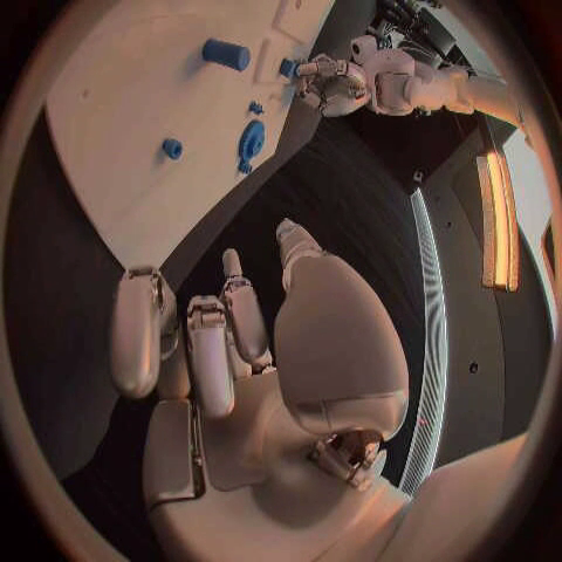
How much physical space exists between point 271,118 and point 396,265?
1.541 metres

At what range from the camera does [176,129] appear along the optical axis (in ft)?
0.321

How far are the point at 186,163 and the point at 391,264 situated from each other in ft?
5.226

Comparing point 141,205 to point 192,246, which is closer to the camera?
point 141,205

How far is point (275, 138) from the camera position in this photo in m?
0.322

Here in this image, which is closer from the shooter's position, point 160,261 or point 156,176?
point 156,176

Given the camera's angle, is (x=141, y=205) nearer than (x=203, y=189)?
Yes

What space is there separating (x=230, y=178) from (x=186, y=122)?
0.156 meters

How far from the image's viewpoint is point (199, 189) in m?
0.192

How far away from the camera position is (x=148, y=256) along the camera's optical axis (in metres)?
0.156

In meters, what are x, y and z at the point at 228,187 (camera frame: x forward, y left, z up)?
(0.274, 0.092, 0.141)

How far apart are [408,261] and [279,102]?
1.812 m

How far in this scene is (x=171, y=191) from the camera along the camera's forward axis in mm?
141

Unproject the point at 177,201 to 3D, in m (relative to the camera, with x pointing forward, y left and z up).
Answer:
(0.162, 0.123, 0.077)

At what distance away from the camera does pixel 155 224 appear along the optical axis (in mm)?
142

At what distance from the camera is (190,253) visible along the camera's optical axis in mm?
275

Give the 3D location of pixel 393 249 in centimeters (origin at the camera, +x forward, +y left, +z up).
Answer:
(129.3, -114.1, 23.9)

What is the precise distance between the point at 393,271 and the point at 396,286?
4.55 inches

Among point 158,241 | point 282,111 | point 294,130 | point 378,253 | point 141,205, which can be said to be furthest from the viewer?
point 378,253

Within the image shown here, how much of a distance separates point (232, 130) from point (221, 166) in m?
0.049

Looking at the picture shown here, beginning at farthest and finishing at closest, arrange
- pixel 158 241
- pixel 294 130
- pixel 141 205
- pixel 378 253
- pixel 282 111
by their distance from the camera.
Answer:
1. pixel 378 253
2. pixel 294 130
3. pixel 282 111
4. pixel 158 241
5. pixel 141 205

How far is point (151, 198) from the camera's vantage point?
11.8 cm

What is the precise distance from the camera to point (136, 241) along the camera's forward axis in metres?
0.124
